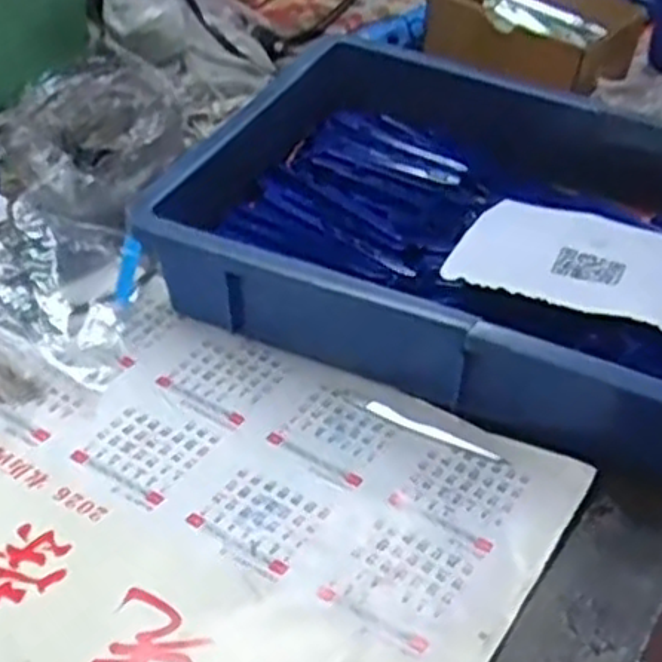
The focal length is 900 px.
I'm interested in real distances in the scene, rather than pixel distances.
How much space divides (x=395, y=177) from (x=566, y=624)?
1.164 ft

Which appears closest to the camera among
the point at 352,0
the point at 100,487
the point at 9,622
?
the point at 9,622

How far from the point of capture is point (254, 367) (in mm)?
558

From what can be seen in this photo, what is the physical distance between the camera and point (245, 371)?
0.555 m

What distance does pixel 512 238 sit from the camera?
59.3cm

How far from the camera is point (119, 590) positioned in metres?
0.435

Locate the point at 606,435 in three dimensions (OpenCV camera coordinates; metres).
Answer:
(0.150, 0.057, 0.477)

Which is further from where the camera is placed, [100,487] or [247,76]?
[247,76]

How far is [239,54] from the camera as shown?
758 millimetres

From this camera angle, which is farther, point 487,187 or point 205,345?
point 487,187

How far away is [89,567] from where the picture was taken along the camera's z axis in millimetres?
444

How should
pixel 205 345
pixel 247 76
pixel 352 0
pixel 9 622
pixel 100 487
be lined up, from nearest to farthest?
pixel 9 622, pixel 100 487, pixel 205 345, pixel 247 76, pixel 352 0

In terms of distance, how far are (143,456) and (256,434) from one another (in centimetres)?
6.4

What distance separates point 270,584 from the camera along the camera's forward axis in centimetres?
43.8

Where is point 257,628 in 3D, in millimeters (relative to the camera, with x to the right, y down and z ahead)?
(-36, 143, 419)

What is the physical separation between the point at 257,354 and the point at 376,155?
0.668ft

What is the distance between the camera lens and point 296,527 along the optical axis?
0.467 m

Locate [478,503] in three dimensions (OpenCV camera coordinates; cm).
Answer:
(8.1, 9.5, 48.1)

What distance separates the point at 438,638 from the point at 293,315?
0.215 m

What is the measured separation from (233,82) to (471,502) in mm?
418

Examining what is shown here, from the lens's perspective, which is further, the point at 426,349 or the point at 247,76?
the point at 247,76

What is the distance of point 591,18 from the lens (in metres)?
0.827

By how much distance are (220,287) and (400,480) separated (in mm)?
158
